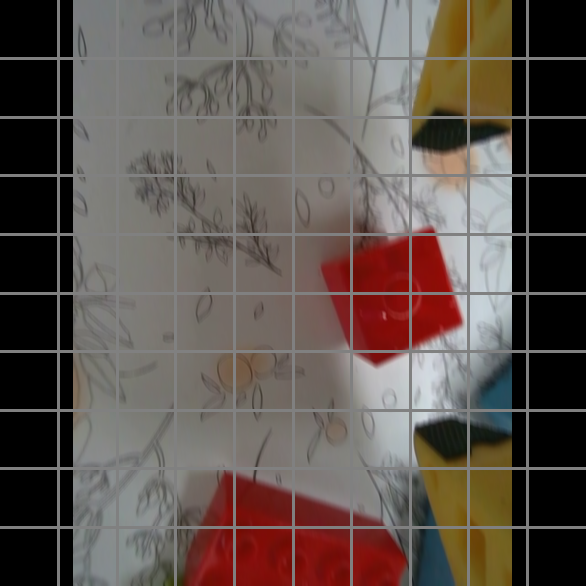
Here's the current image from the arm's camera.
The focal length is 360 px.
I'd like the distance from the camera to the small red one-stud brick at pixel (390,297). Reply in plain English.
Approximately 103 millimeters.

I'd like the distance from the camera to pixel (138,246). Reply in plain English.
About 109 millimeters.

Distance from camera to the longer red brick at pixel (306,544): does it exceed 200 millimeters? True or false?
false

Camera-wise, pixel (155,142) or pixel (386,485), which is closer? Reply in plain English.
Closer: pixel (155,142)

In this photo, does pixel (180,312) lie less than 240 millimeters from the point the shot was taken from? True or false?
true

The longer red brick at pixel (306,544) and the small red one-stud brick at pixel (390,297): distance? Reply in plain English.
Best guess: 78 millimeters.

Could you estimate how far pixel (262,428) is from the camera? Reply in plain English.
Depth: 121 millimeters.

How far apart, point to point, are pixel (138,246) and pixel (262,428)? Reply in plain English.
Approximately 71 millimeters.

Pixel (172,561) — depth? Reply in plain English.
Roughly 117 millimeters from the viewpoint.

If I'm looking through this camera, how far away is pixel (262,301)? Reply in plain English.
The camera is 118 millimeters from pixel (262,301).

